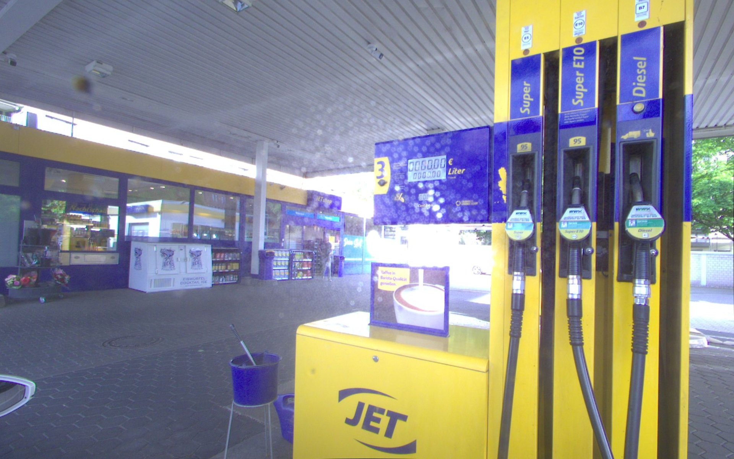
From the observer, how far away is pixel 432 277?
20.8 metres

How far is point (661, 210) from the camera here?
1074mm

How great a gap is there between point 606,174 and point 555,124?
0.26 metres

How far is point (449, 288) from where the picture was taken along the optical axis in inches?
581

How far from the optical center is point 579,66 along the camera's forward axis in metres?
1.09

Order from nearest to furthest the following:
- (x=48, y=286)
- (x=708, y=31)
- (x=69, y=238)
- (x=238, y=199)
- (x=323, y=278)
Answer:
(x=708, y=31) < (x=48, y=286) < (x=69, y=238) < (x=238, y=199) < (x=323, y=278)

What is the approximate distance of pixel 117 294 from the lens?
8780mm

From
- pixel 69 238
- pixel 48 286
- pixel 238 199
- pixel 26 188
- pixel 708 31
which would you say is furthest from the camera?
pixel 238 199

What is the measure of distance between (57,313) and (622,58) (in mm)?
8575

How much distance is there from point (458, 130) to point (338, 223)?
16132 mm

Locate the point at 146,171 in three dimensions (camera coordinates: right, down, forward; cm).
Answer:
(-594, -168, 1008)

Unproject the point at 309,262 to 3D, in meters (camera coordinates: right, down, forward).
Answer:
(-2.33, 1.00, 15.03)

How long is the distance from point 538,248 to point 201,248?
1081 cm

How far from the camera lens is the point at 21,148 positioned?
7949 millimetres

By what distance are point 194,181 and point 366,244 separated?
9.85 metres

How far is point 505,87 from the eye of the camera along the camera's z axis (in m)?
1.40

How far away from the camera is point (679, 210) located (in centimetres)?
115

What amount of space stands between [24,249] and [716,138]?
33.0ft

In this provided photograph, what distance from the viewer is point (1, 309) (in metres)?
6.57

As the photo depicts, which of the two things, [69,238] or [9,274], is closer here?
[9,274]

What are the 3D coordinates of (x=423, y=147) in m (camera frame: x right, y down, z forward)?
(0.21, -0.31, 1.38)

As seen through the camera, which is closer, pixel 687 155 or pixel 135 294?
pixel 687 155
